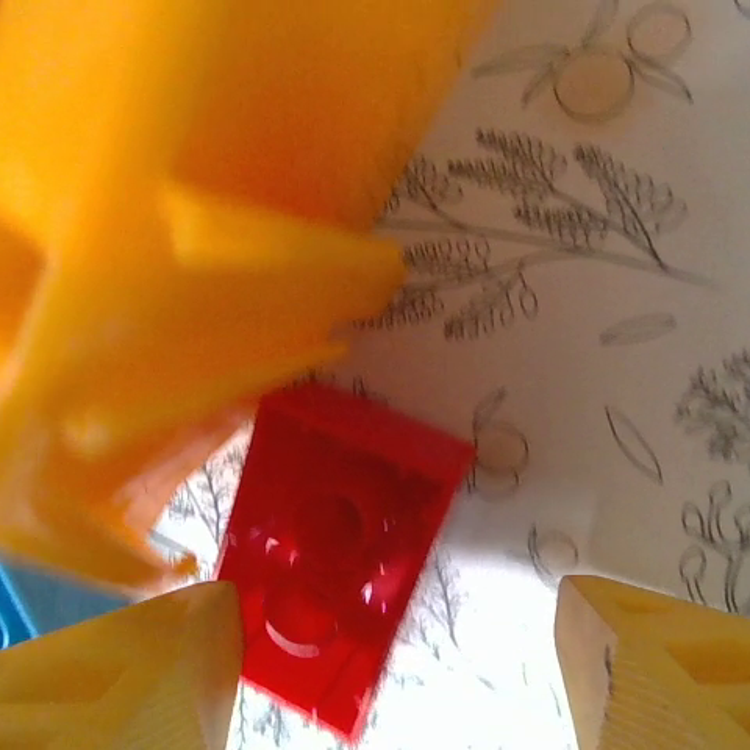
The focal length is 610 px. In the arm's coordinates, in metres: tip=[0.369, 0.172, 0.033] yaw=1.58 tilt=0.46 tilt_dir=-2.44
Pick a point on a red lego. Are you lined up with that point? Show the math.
Red lego: at (347, 488)
Spot straight below the gripper: (399, 607)
Offset right in the picture: about -0.008 m
Offset up in the picture: about 0.019 m
Picture right, in the arm's axes = (cos(yaw), sin(yaw)) = (cos(1.58), sin(1.58)) = (-0.009, 1.000)
Picture up, in the arm's axes = (-sin(yaw), cos(yaw)) = (-1.000, -0.009)
Move = offset right * picture right + offset up * picture up = -0.008 * (-0.009, 1.000) + 0.019 * (-1.000, -0.009) = (-0.019, -0.008) m
New position = tip + move = (0.369, 0.172) + (-0.019, -0.008) = (0.350, 0.164) m
Distance to move = sqrt((-0.019)^2 + (-0.008)^2) = 0.021 m
Lined up (within 0.02 m)? 0.021 >= 0.02, so no
